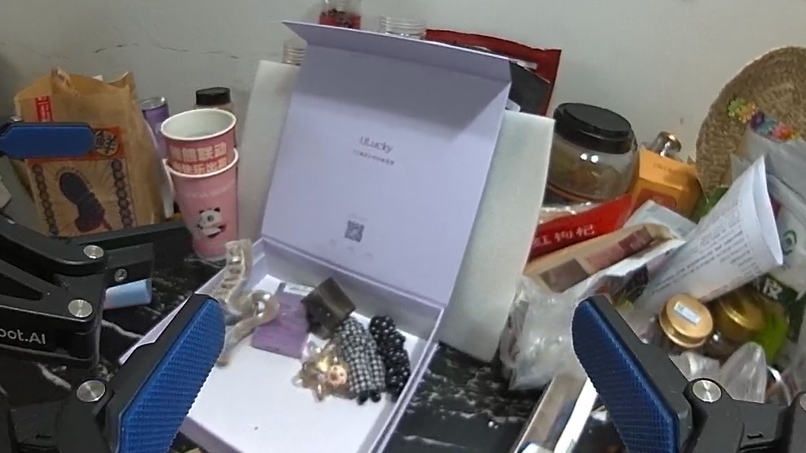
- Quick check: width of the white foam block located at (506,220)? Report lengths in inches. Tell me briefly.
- My estimate is 2.3 inches.
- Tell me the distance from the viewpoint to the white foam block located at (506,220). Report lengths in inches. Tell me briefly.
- Roughly 15.1 inches.
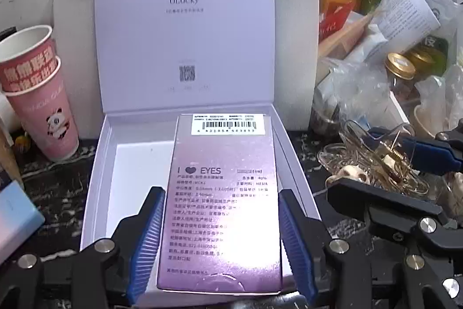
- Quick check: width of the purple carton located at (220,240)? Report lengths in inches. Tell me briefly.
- My estimate is 1.9 inches.
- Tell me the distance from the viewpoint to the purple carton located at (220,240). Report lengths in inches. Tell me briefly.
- Roughly 4.0 inches.
